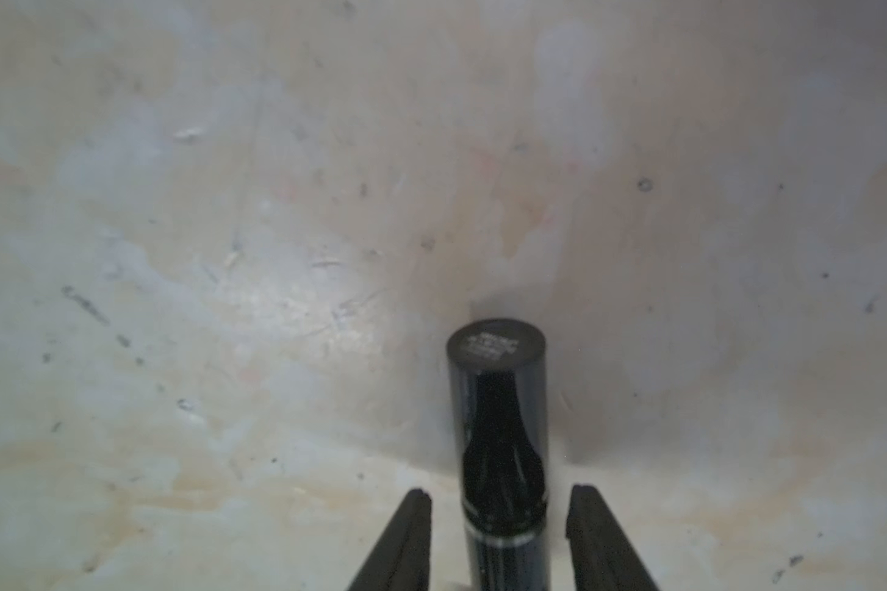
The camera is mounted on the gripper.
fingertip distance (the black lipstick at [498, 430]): 27 millimeters
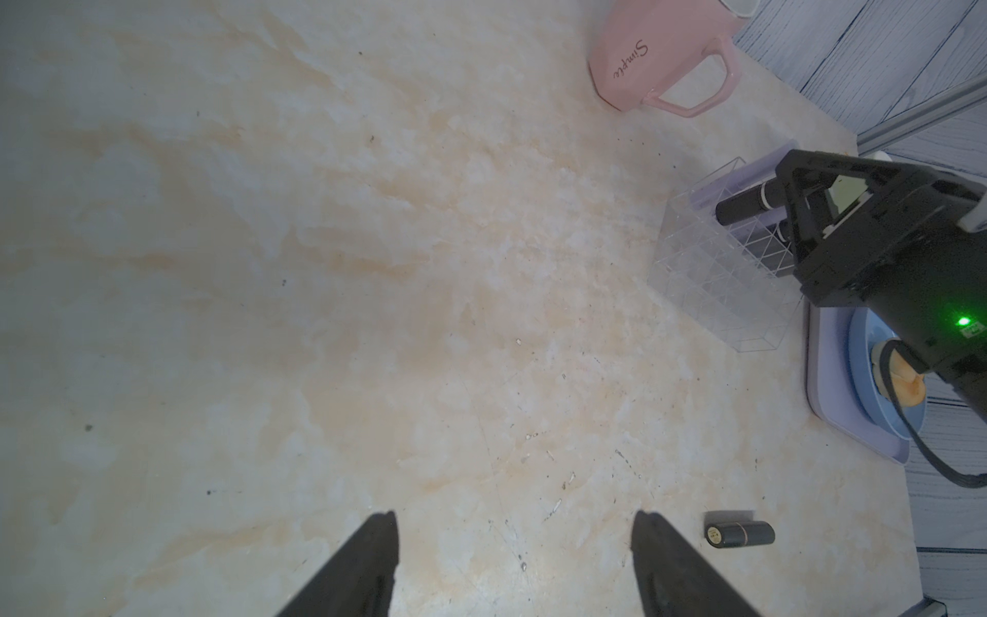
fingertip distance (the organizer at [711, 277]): 357 millimeters
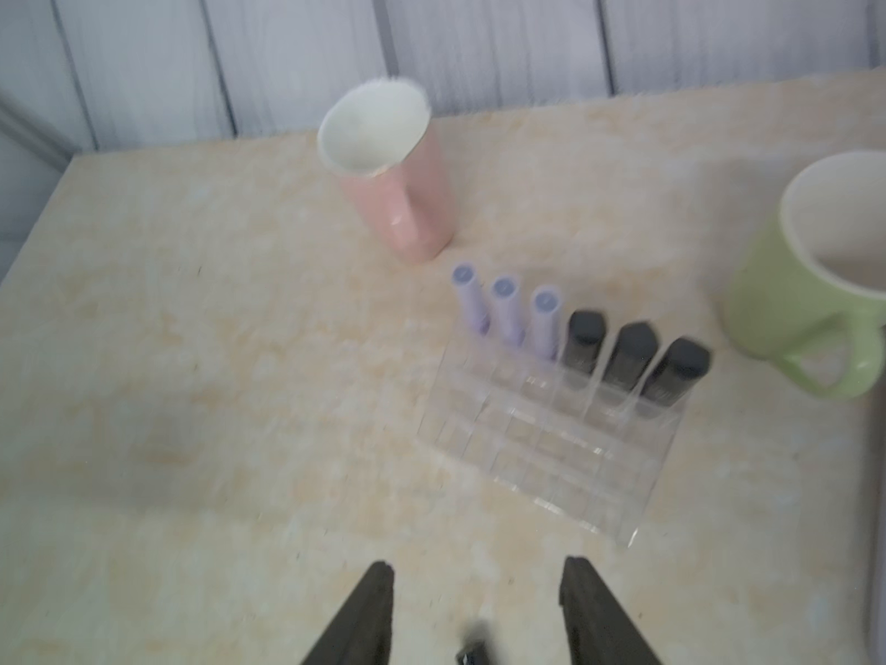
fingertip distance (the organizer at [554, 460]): 180 millimeters
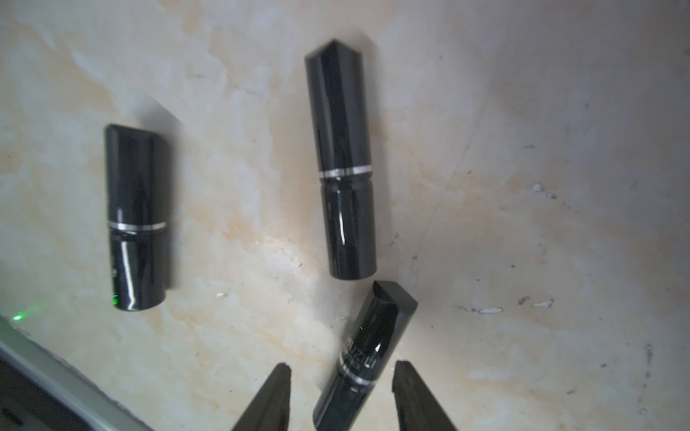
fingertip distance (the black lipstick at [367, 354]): 14 millimeters
